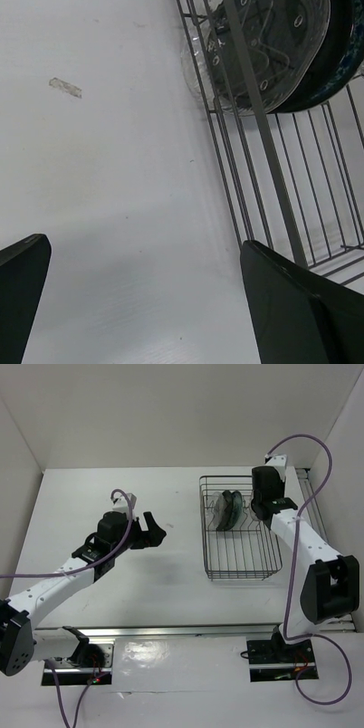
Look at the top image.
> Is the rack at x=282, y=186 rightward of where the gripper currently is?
Yes
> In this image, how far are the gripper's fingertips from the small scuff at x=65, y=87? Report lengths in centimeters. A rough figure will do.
23
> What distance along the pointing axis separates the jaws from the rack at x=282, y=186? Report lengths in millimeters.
109
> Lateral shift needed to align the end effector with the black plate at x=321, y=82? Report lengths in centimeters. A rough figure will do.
right by 16
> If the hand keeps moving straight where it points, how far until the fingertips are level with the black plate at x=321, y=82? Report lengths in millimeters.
216
